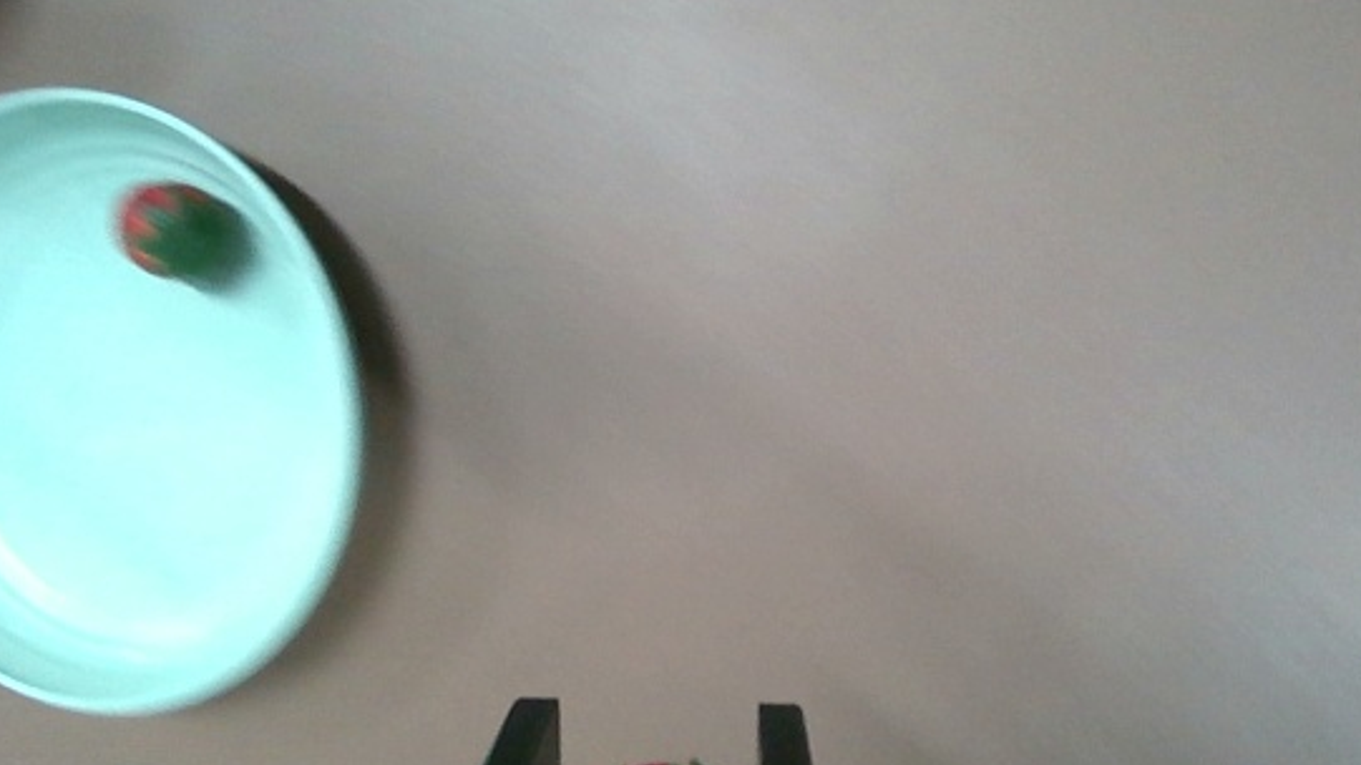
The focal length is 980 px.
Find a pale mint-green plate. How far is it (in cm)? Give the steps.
Position in the image: (137, 441)
Edge pixels: (133, 101), (133, 710)
Size in pixels = 710 - 101 = 609 px
True size: about 19.3 cm
Distance = focal length * true size / size in pixels = 980 * 19.3 / 609 = 31.1 cm
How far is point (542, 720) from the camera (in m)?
0.151
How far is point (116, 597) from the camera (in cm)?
33.4
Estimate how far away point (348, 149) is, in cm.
30.9
